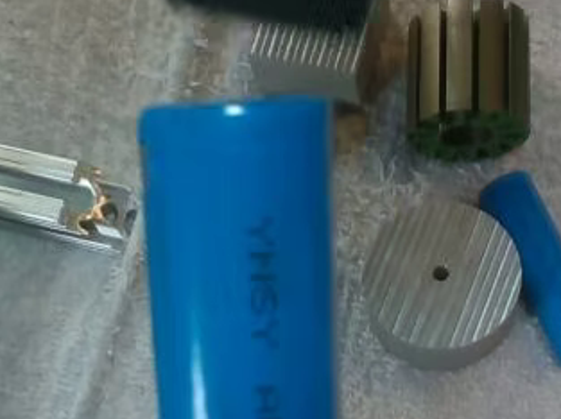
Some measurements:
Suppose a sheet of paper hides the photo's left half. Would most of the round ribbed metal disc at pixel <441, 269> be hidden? no
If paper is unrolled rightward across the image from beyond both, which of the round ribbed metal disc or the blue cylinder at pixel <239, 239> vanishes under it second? the round ribbed metal disc
